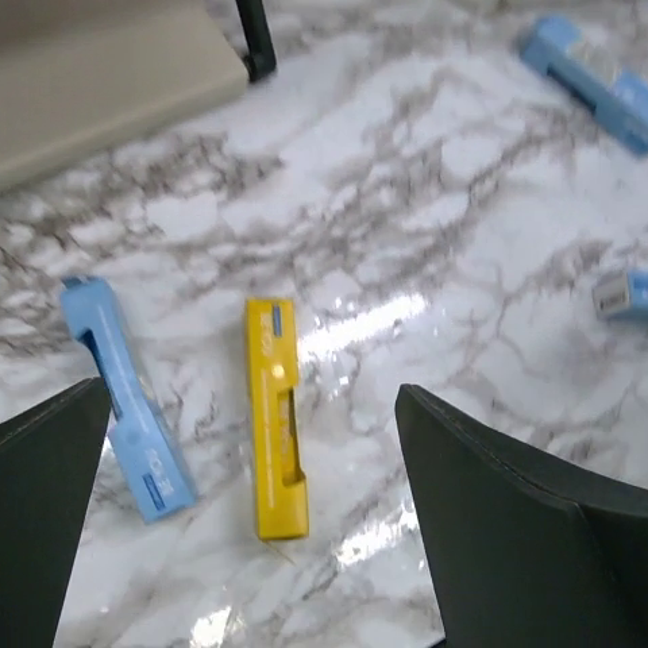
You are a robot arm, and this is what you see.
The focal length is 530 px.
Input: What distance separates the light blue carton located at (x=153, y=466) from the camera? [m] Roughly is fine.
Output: 0.33 m.
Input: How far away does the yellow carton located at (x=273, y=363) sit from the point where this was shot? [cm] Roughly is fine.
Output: 36 cm.
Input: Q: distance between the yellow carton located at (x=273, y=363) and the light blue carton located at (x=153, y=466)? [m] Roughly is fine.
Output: 0.10 m.
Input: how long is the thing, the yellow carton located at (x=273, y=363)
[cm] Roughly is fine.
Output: 16 cm.
